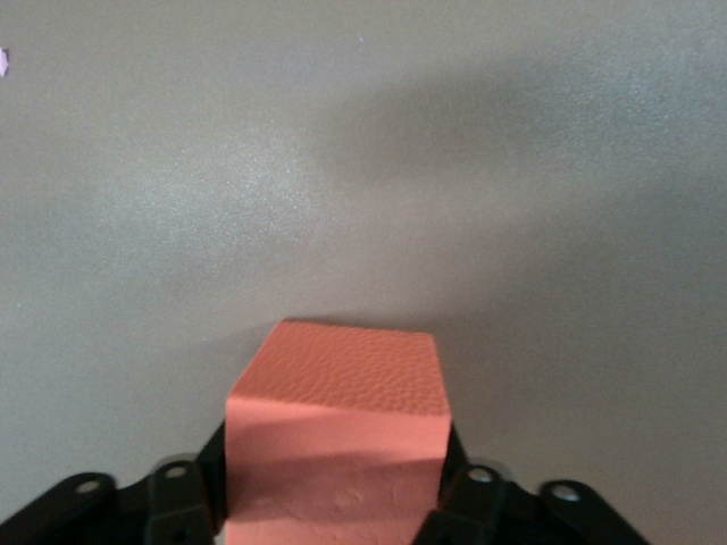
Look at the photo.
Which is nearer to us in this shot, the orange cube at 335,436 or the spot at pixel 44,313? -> the orange cube at 335,436
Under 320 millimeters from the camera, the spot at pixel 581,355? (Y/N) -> Y
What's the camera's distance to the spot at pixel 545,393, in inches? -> 6.9 inches
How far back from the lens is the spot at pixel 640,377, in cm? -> 17.0 centimeters
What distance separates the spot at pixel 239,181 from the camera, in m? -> 0.162 meters
